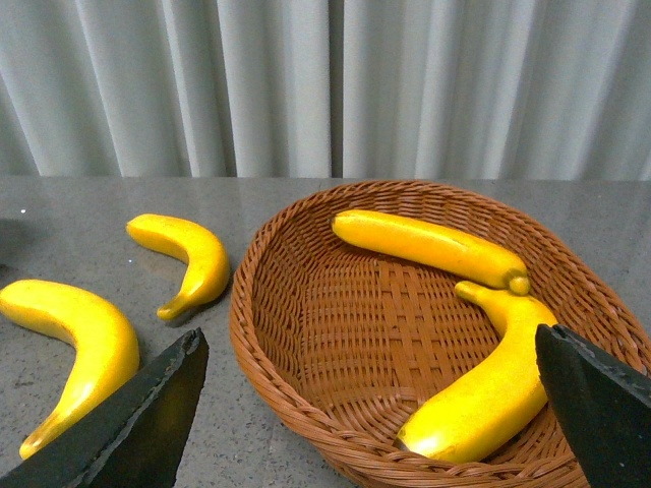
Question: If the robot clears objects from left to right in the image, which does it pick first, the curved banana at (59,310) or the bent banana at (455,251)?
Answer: the curved banana

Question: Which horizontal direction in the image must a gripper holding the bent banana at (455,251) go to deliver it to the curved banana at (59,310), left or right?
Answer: left

